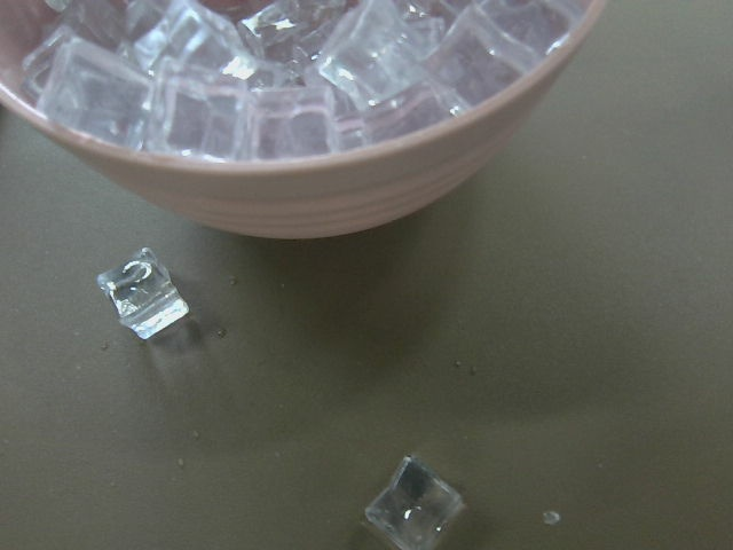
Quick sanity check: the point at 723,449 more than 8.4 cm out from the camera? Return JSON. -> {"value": true}
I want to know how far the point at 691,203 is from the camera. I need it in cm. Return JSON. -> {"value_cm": 22.0}
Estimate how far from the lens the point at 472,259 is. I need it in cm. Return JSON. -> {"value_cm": 21.2}
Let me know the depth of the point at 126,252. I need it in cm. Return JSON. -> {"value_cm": 21.7}
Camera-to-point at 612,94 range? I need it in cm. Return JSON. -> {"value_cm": 24.5}
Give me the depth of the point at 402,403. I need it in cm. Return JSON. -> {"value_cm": 18.9}
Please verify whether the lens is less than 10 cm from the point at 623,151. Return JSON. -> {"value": false}
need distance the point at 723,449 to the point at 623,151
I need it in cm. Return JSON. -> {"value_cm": 12.5}
